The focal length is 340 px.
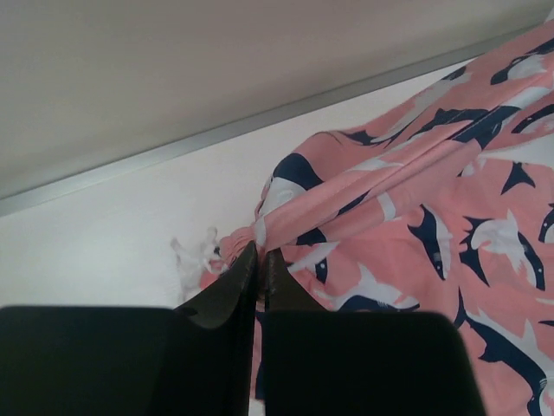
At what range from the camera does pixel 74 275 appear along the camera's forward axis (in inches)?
14.09

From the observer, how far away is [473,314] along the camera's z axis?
0.39 m

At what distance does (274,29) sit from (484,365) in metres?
0.42

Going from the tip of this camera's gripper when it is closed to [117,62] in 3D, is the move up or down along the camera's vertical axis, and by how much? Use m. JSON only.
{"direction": "up", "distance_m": 0.135}

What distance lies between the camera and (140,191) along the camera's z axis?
0.40 meters

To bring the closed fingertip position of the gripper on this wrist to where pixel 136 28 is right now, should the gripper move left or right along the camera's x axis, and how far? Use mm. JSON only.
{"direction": "left", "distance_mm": 103}

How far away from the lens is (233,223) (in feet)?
1.32

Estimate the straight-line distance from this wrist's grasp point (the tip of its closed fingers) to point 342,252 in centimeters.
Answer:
26.6

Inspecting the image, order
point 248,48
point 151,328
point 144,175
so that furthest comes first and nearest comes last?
1. point 144,175
2. point 248,48
3. point 151,328

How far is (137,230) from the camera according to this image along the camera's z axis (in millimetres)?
385

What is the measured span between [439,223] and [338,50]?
0.25 m

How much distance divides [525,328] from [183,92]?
1.545ft

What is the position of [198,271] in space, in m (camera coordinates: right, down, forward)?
(-0.086, 0.073, 0.375)

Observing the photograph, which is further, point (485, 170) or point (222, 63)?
point (485, 170)

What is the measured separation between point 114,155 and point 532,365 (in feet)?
1.74

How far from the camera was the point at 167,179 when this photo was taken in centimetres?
41.4

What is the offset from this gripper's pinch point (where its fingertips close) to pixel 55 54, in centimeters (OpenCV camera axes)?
(-15.8, -12.8, 10.3)

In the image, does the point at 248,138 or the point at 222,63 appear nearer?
the point at 222,63

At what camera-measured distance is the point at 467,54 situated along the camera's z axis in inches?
22.82

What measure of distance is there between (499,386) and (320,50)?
42.0 cm

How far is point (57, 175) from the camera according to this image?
1.257 feet

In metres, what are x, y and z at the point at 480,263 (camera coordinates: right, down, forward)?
(0.257, 0.074, 0.426)

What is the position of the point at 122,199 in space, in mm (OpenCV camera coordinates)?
(-180, -6, 397)

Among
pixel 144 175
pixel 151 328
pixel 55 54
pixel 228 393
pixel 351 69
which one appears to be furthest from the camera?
pixel 351 69

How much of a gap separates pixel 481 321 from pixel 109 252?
42.9 cm

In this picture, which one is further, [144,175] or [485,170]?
[485,170]

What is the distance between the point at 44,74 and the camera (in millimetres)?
263
